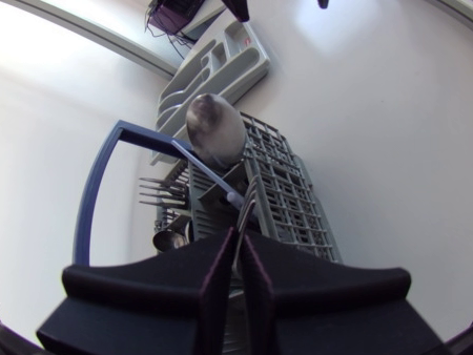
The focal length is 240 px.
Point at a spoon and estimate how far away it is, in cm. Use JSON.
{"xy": [216, 126], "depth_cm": 14.0}
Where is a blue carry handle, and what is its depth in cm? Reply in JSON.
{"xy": [94, 200], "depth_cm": 14.1}
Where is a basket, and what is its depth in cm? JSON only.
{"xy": [301, 200], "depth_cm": 19.9}
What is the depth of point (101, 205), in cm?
66.1
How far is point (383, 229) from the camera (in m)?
0.188
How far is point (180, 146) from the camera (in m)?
0.235
